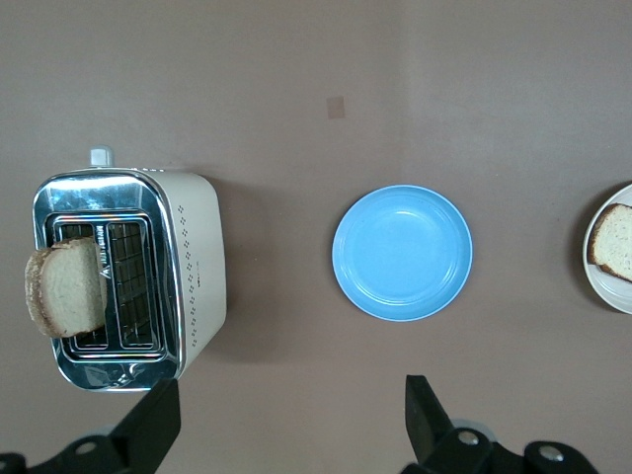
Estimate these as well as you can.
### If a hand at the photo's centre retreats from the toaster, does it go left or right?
right

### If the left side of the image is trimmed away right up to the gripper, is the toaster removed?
yes

